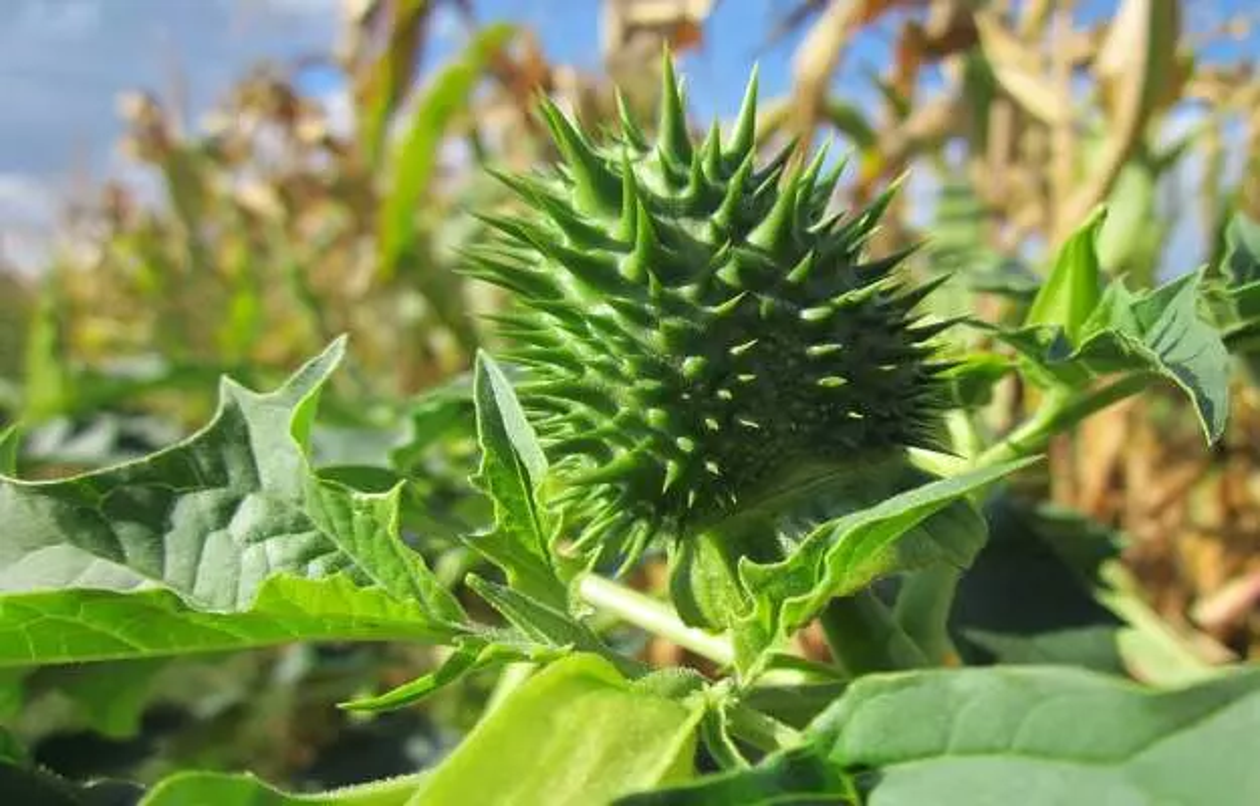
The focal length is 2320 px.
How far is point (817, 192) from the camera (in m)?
0.251
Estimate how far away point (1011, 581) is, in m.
0.320
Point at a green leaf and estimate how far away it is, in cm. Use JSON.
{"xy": [863, 555], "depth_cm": 20.8}
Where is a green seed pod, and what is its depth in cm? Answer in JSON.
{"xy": [702, 329], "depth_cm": 24.1}
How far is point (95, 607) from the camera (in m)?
0.212
